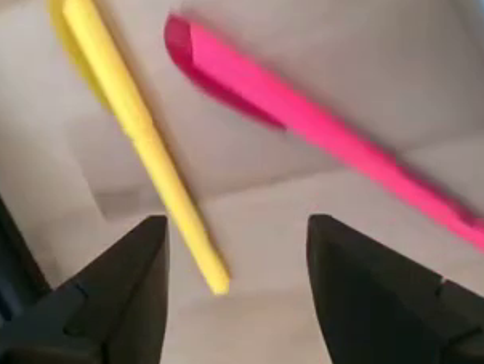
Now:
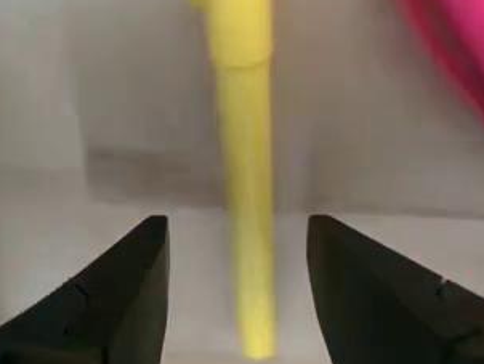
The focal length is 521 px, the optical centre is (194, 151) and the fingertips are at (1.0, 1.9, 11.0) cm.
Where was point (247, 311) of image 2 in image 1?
[202, 265]
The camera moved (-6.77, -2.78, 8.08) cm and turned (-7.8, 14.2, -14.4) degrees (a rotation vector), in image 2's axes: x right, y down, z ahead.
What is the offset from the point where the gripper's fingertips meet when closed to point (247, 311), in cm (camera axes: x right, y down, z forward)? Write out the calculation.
Same point in image 1: (202, 265)
Lens distortion: small
With the camera's turn undone = (202, 265) rotated by (7.8, -14.2, 14.4) degrees = (53, 177)
Parallax in x = 53 - 247 = -194 px
Pixels from centre = 53 - 194 = -141 px
Depth = (focal length * move right - pixels from centre * move ahead) / parallax = (521 * (-6.77) - (-141) * 8.08) / (-194) = (-3527.17 - (-1139.28)) / (-194) = -2387.89 / (-194) = 12.3 cm
Right of the camera = (x - centre x) * depth / focal length = (247 - 194) * 12.3 / 521 = 1.3 cm
Down from the camera = (y - centre y) * depth / focal length = (311 - 151) * 12.3 / 521 = 3.8 cm
From the fingertips = (right, down, depth) - fingertips = (1.3, 3.8, 12.3) - (1.0, 1.9, 11.0) = (0.3, 1.9, 1.3) cm
Between the fingers? no
